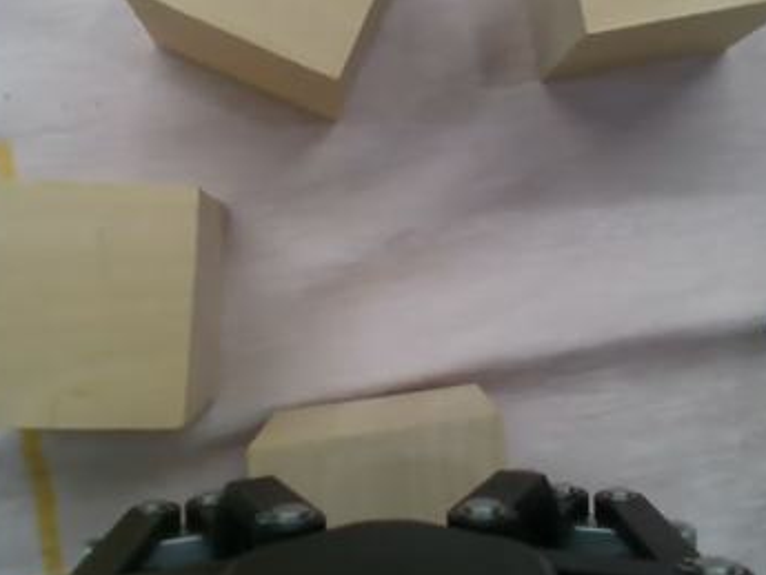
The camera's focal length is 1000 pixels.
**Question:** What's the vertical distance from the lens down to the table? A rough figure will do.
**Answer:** 30 cm

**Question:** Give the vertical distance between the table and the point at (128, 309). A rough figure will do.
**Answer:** 6 cm

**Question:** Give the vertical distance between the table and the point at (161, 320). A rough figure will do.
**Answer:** 6 cm

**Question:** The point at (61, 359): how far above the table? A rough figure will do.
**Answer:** 6 cm

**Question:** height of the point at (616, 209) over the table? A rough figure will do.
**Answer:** 0 cm

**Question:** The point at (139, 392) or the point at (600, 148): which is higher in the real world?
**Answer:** The point at (139, 392)

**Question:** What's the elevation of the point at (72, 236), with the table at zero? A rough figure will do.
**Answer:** 6 cm

